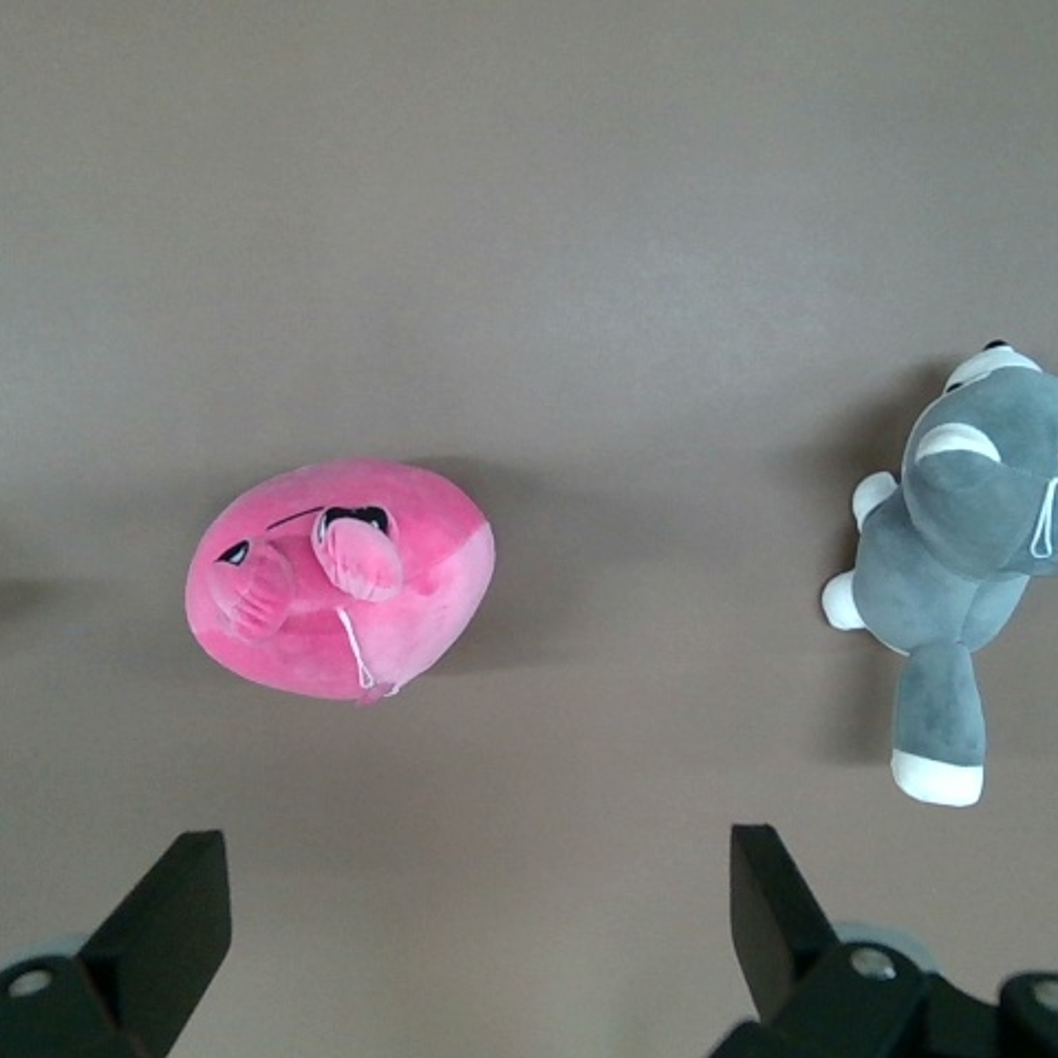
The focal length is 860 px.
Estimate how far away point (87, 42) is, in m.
0.555
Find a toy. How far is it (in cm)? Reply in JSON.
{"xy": [338, 578], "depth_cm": 42.0}
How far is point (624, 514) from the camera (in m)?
0.599
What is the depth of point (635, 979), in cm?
65.9
